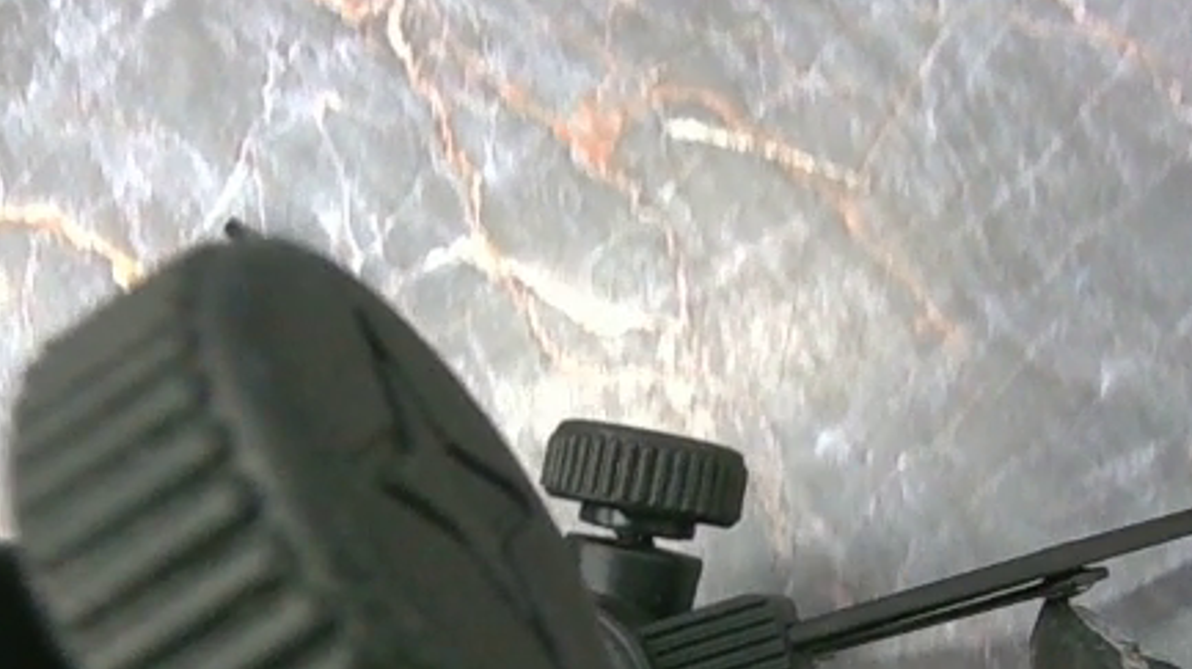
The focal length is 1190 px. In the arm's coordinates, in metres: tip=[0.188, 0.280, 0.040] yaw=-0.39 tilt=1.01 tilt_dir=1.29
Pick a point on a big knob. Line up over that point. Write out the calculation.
Big knob: pixel (312, 563)
Going straight down, the gripper lands at: (730, 631)
Error right in the image: about 0.001 m
Error up in the image: about 0.002 m
Image right, in the arm's axes = (cos(yaw), sin(yaw)) = (cos(-0.39), sin(-0.39)) = (0.925, -0.380)
Image up, in the arm's axes = (-sin(yaw), cos(yaw)) = (0.380, 0.925)
Move = error right * image right + error up * image up = 0.001 * (0.925, -0.380) + 0.002 * (0.380, 0.925) = (0.002, 0.001) m
New position = tip + move = (0.188, 0.280) + (0.002, 0.001) = (0.190, 0.281) m
Distance to move = sqrt(0.002^2 + 0.001^2) = 0.002 m
Already lined up (within 0.02 m)? 0.002 < 0.02, so yes
